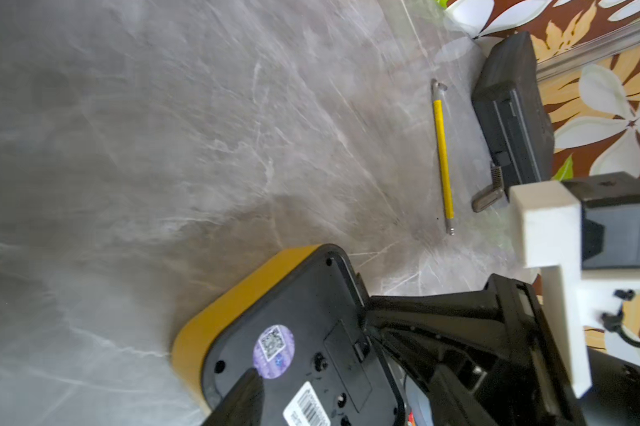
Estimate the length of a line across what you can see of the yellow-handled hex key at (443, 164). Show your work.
Real size: about 18.5 cm
Edges: (438, 81), (447, 231)
Size in pixels = sqrt((447 - 438)^2 + (231 - 81)^2) = 150 px
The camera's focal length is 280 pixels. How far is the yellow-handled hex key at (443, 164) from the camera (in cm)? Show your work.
Depth = focal length * real size / size in pixels = 280 * 18.5 / 150 = 34.5 cm
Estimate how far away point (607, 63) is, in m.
0.580
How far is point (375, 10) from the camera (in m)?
0.284
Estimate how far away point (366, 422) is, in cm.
17.7
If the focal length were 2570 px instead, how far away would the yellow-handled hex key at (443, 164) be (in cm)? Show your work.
Depth = focal length * real size / size in pixels = 2570 * 18.5 / 150 = 317.0 cm
